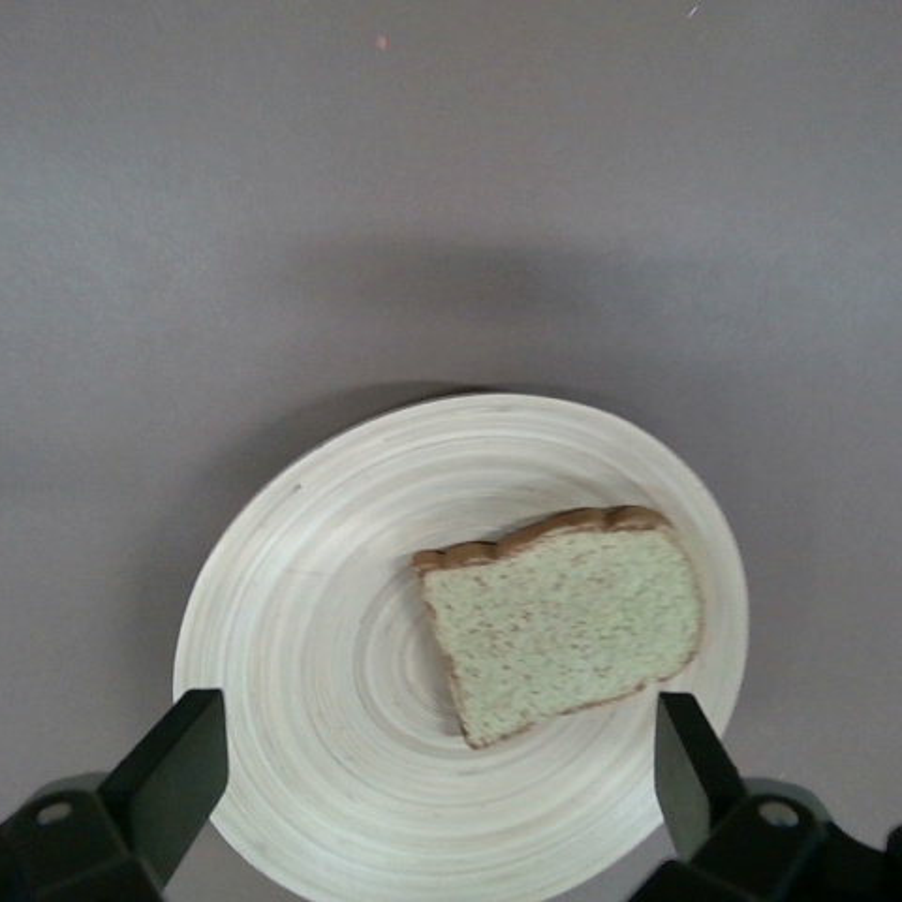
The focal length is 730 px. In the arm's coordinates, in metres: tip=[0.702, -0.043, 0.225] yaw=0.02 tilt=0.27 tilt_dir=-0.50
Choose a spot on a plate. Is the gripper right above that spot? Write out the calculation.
Plate: pixel (357, 797)
Going straight down, the gripper lands at: (369, 501)
Gap right in the image ~ -0.015 m
Gap up in the image ~ -0.173 m
Image right, in the arm's axes = (cos(yaw), sin(yaw)) = (cos(0.02), sin(0.02)) = (1.000, 0.020)
Image up, in the arm's axes = (-sin(yaw), cos(yaw)) = (-0.020, 1.000)
Move = gap right * image right + gap up * image up = -0.015 * (1.000, 0.020) + (-0.173) * (-0.020, 1.000) = (-0.012, -0.173) m
New position = tip + move = (0.702, -0.043) + (-0.012, -0.173) = (0.690, -0.216) m
Distance to move = sqrt((-0.012)**2 + (-0.173)**2) = 0.173 m
Lined up (within 0.02 m)? 0.173 >= 0.02, so no
